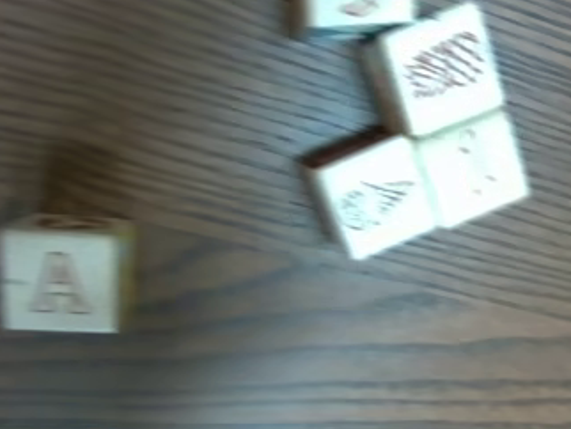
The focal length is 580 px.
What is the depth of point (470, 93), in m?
0.169
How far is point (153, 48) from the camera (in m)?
0.178
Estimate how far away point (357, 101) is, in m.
0.193
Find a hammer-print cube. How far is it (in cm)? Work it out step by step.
Pixel: (430, 59)
Edges: (418, 24), (453, 122)
Span in pixels = √((453 - 418)² + (122 - 24)²) = 104 px
Real span ≈ 2.9 cm
Depth = focal length × real span / span in pixels = 580 × 2.9 / 104 = 16.2 cm
